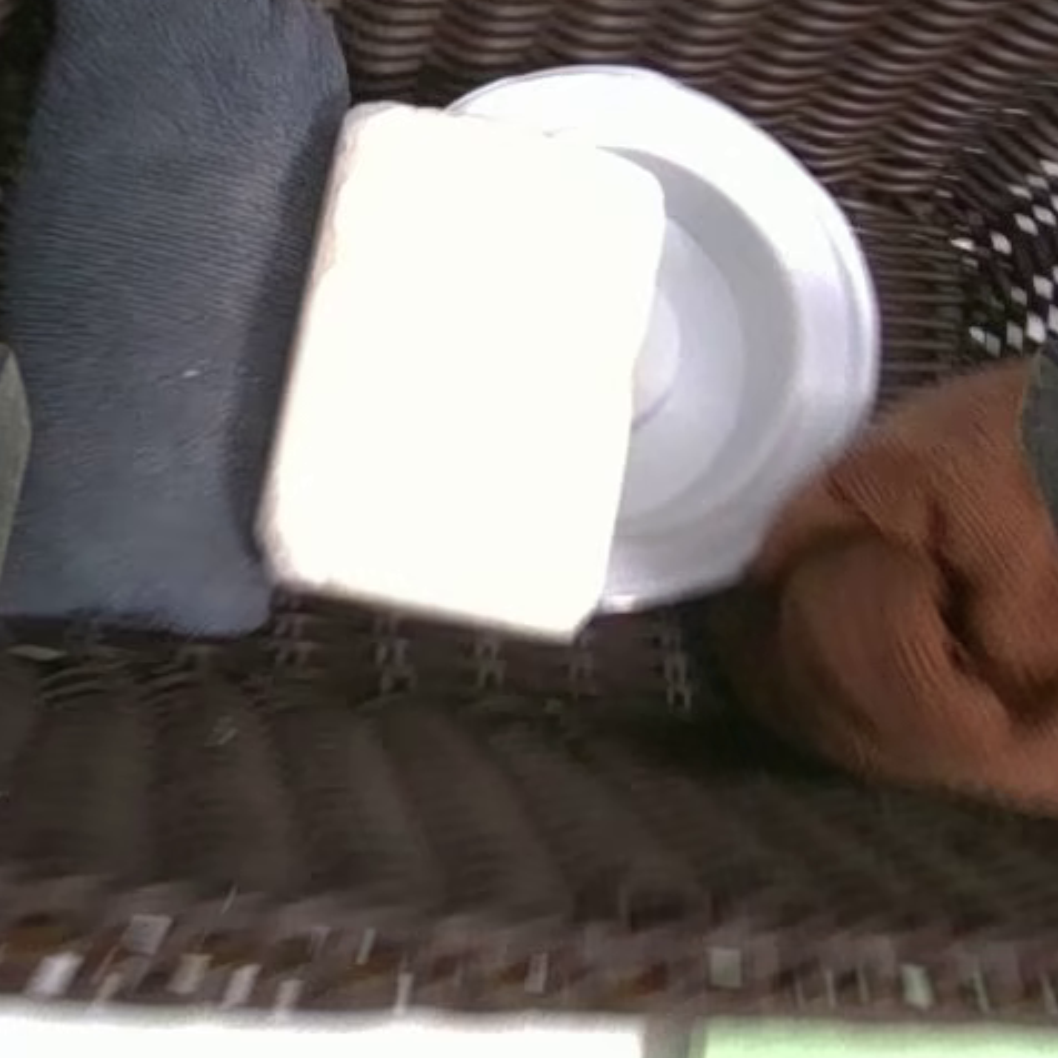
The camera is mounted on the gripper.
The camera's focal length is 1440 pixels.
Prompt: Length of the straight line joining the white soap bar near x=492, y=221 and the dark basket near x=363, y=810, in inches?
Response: 4.4in

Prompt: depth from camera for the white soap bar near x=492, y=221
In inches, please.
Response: 10.7in

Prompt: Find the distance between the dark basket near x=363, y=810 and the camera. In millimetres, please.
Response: 239mm

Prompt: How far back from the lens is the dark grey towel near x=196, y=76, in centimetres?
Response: 25.4cm

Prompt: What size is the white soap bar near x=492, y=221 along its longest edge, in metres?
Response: 0.094m

